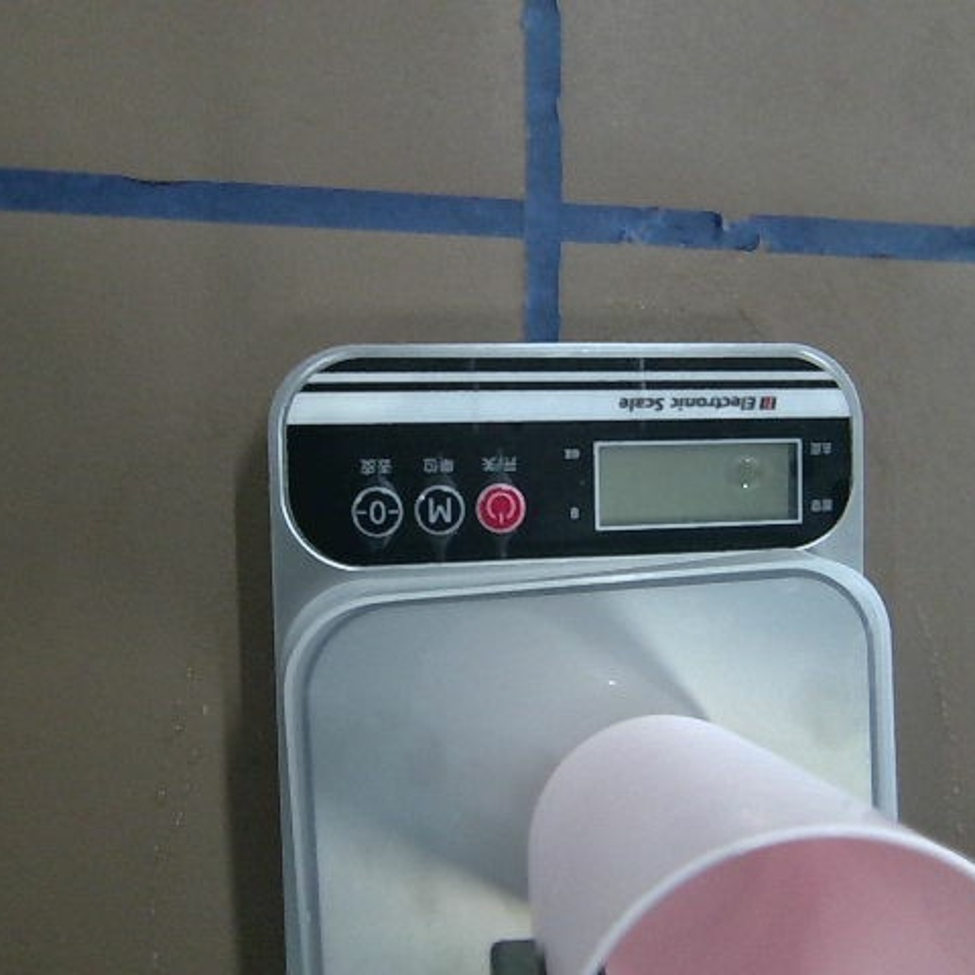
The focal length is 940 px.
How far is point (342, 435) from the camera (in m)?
0.216
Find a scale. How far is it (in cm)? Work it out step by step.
Location: (541, 547)
Edge pixels: (276, 665), (887, 643)
Span in the image = sqrt((887 - 276)^2 + (665 - 643)^2) = 611 px
True span ≈ 14.4 cm
Distance = focal length * true span / span in the image = 940 * 14.4 / 611 = 22.2 cm
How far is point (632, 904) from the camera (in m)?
0.152
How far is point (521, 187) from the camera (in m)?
0.243
